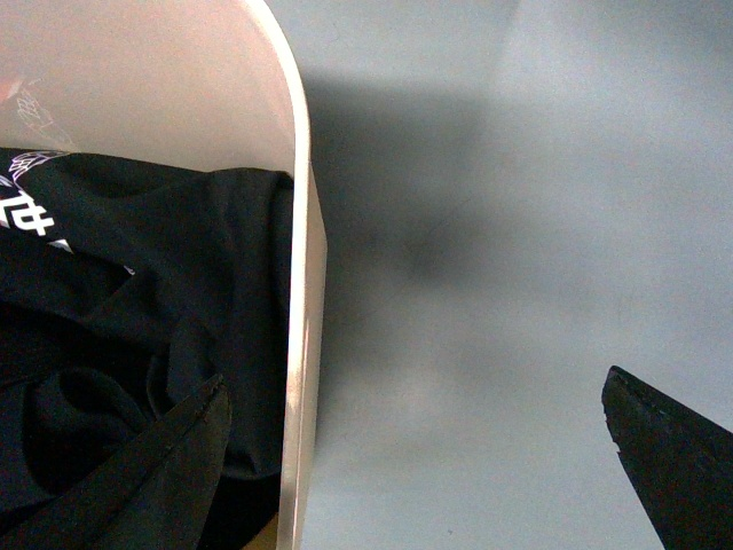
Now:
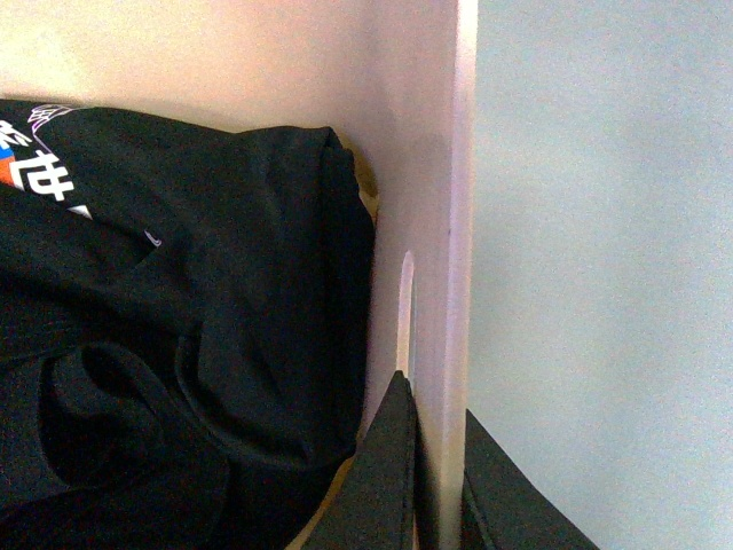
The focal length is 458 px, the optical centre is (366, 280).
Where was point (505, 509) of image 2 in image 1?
on the gripper
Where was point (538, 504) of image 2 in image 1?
on the gripper
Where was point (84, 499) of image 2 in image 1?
out of view
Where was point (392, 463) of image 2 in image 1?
on the gripper
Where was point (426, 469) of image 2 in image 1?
on the gripper
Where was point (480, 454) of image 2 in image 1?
on the gripper
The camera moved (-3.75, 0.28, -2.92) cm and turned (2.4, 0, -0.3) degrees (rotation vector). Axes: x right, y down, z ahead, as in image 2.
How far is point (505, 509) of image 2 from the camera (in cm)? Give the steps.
Same point in image 1: it moves with the camera, so can't triangulate
Depth by eye ≈ 6.3 cm
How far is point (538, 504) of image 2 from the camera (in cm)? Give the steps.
Same point in image 1: it moves with the camera, so can't triangulate
Depth by eye ≈ 6.4 cm
